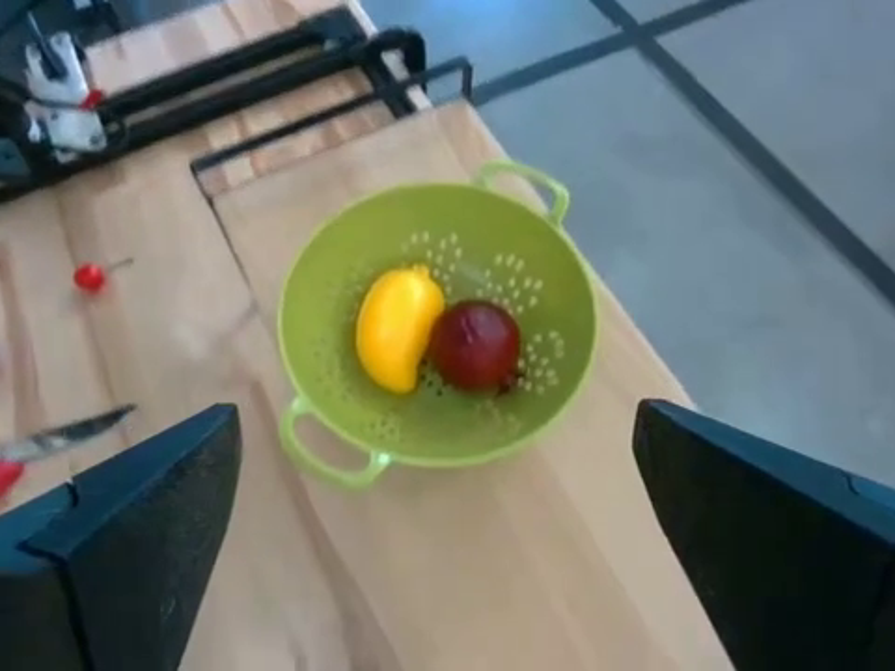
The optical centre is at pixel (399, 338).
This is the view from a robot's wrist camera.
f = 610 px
Q1. Determine the 3D coordinates of the green colander in the camera frame, defined as x right, y down, z forward, and express them in m.
A1. (0.056, -0.046, 0.336)

